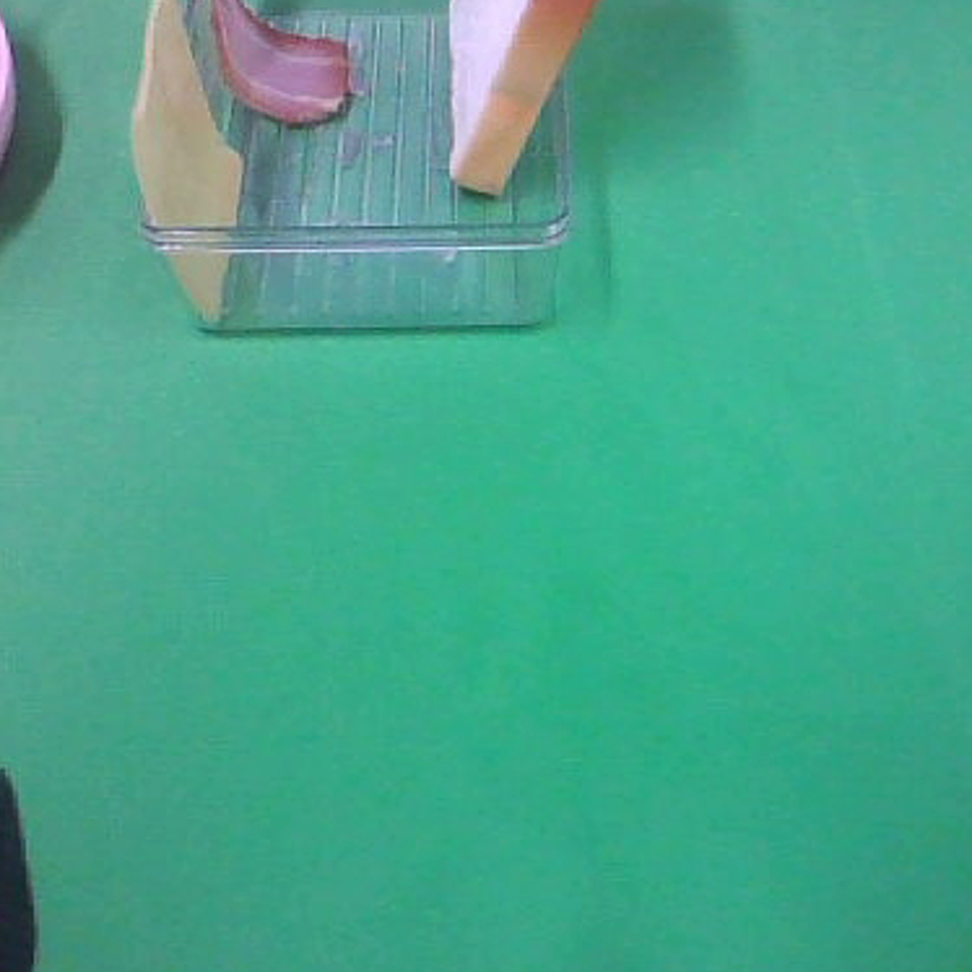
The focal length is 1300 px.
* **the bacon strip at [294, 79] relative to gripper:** 2.7 inches to the left, 1.8 inches up and 16.8 inches forward
